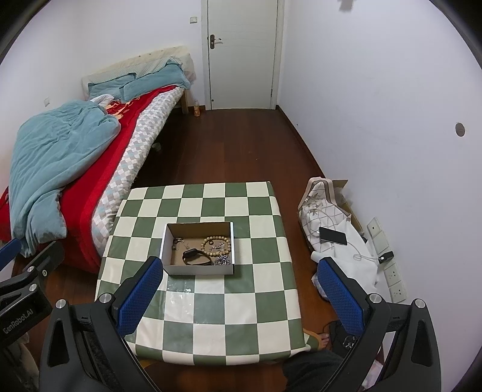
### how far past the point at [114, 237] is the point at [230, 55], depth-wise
The point at [230, 55] is farther by 114.0 cm.

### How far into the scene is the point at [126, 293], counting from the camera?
Looks like 7.1 cm.

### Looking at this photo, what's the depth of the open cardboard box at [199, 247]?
Its depth is about 50.4 cm.

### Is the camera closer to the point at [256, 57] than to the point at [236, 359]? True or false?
false

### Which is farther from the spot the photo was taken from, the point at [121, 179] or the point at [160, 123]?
My answer is the point at [160, 123].

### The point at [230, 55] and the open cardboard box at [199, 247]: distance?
They're about 218.3 cm apart.

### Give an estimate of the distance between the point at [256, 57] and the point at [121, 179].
My estimate is 203.8 cm.

